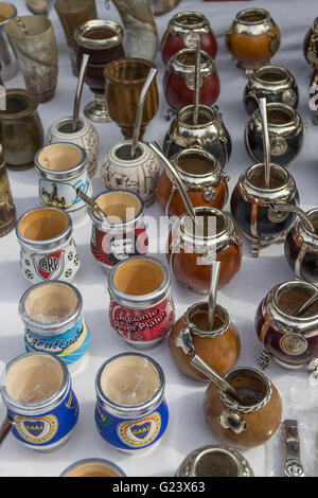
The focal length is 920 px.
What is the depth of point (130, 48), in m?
1.44
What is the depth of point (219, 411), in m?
0.93
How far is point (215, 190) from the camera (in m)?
1.12
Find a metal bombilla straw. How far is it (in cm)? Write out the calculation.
Pixel: (141, 110)
Edge pixels: (131, 158), (151, 68)
Size in pixels = sqrt((151 - 131)^2 + (158 - 68)^2) = 92 px
True size: about 11.8 cm
Distance from the camera = focal length * true size / size in pixels = 920 * 11.8 / 92 = 118.0 cm
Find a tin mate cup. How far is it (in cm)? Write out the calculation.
Pixel: (130, 402)
Edge pixels: (128, 353), (135, 454)
Size in pixels = sqrt((135 - 128)^2 + (454 - 353)^2) = 101 px
True size: about 10.2 cm
Distance from the camera = focal length * true size / size in pixels = 920 * 10.2 / 101 = 92.9 cm
